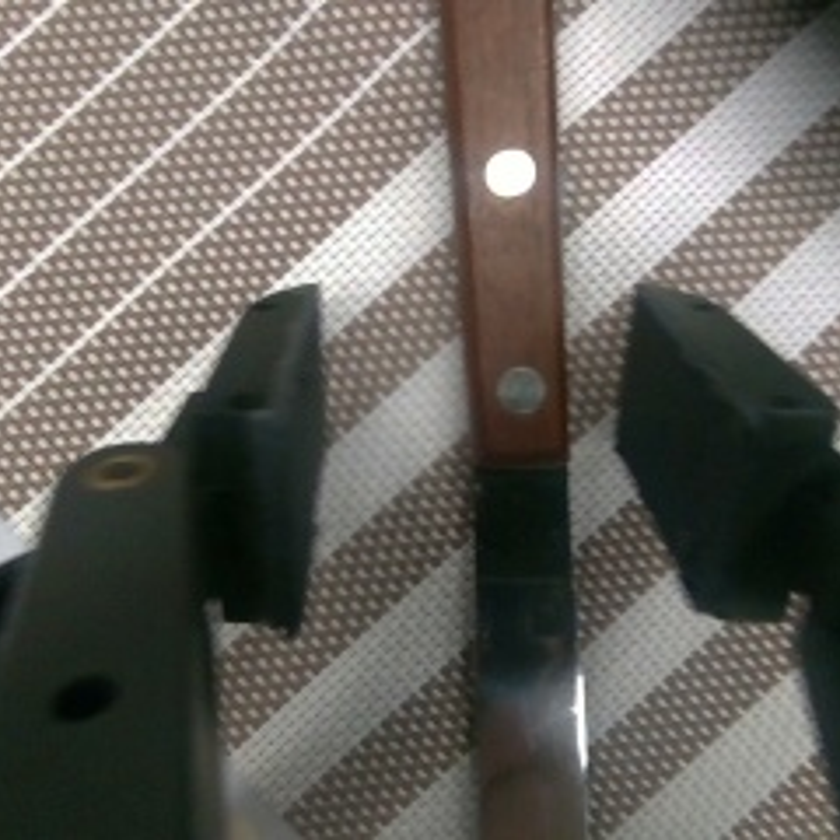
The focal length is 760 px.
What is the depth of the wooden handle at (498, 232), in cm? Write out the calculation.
True span ≈ 1.3 cm
Opposite edges: (461, 234), (559, 230)
Span in the image = sqrt((559 - 461)^2 + (234 - 230)^2) = 98 px
Distance from the camera = focal length * true span / span in the image = 760 * 1.3 / 98 = 10.1 cm
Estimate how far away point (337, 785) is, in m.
0.107
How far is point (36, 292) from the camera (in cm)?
10.6
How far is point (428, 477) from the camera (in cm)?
10.7
